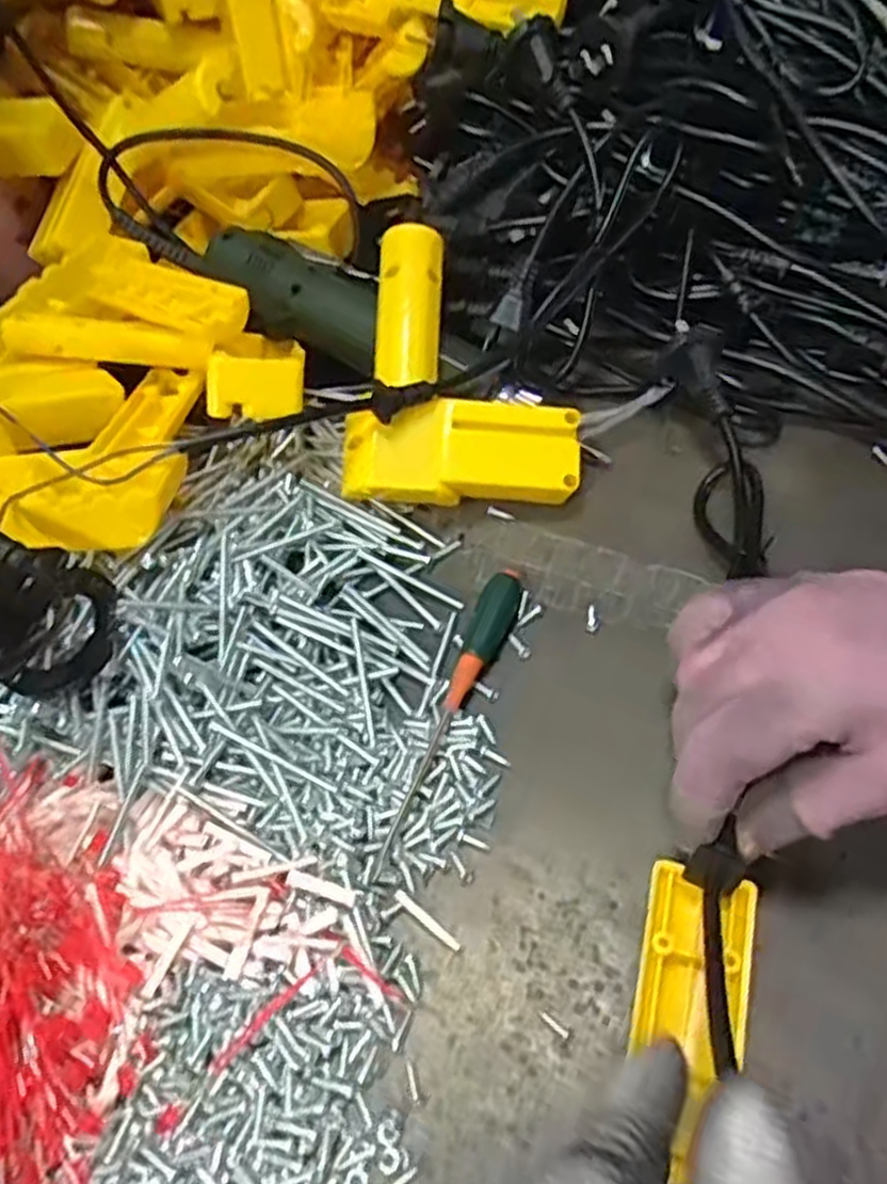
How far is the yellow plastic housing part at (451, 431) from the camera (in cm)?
43.0
